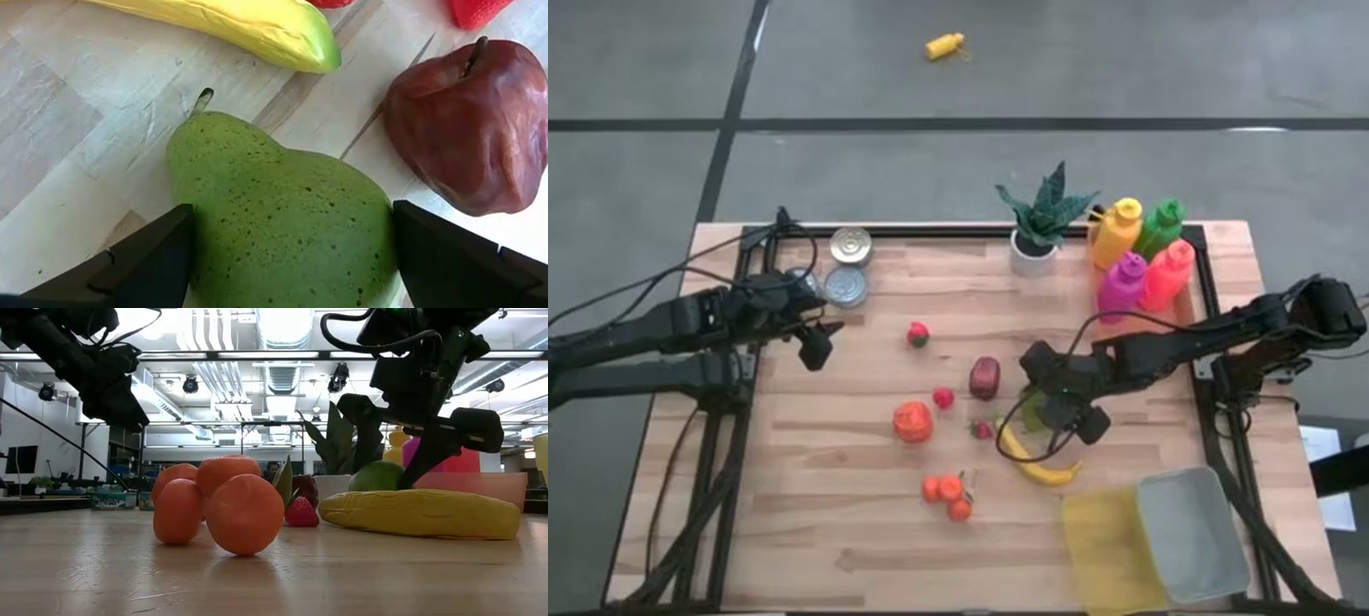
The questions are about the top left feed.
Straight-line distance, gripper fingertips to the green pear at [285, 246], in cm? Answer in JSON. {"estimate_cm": 2.2}
